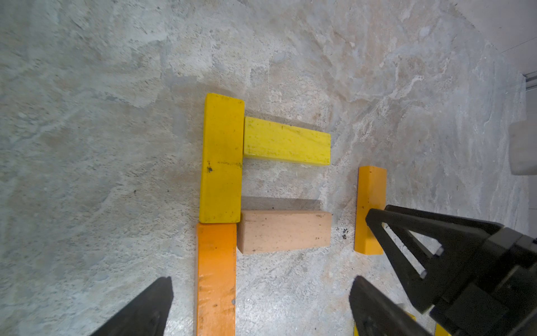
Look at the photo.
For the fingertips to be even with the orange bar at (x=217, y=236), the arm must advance 41 millimetres.
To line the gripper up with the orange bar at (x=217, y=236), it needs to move 32 millimetres to the left.
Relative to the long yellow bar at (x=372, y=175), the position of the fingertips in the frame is lower.
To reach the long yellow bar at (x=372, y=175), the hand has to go right.
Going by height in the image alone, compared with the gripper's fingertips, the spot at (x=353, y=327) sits lower.
